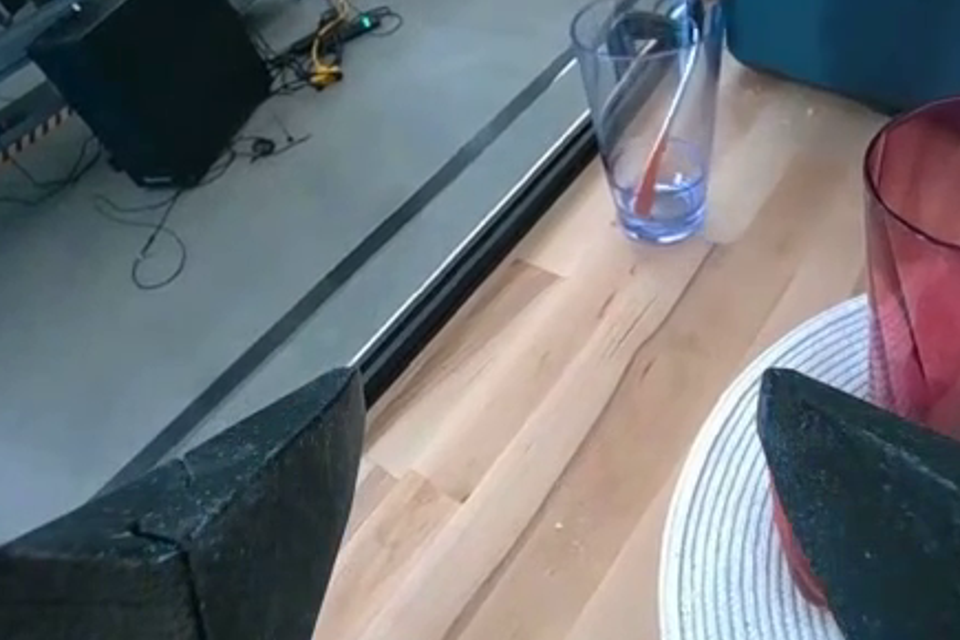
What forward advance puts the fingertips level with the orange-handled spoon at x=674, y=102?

Looks like 12.7 inches.

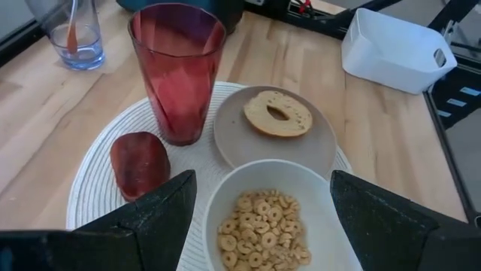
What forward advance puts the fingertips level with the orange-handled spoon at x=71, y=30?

Looks like 10.6 inches.

